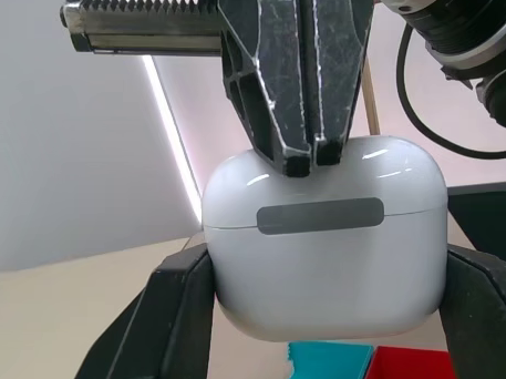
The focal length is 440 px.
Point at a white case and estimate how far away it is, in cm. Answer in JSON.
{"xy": [334, 253], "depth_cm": 8.7}
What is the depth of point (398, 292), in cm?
8.9
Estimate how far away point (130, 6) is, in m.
0.12
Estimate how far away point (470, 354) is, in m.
0.08
